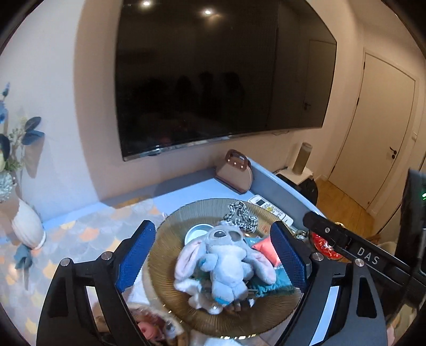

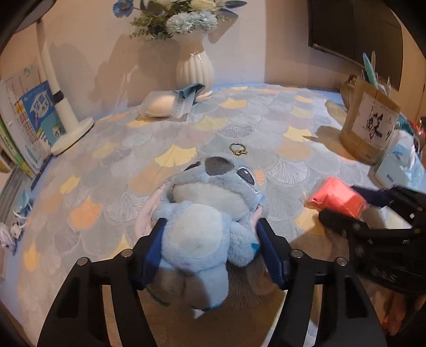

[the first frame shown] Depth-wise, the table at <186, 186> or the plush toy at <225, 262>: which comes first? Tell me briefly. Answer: The plush toy sits closer.
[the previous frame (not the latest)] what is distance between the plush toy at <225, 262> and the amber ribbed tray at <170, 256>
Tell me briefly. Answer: approx 4.5 inches
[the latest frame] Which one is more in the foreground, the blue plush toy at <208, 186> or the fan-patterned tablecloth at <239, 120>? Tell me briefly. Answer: Should be the blue plush toy.
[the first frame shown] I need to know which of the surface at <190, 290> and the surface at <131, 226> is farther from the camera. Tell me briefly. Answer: My answer is the surface at <131, 226>.
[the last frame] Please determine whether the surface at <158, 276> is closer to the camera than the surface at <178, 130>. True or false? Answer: True
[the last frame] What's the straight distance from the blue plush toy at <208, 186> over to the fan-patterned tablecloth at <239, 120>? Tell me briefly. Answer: That's roughly 7.5 inches.
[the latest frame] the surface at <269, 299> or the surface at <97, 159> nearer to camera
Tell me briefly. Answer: The surface at <269, 299> sits closer.
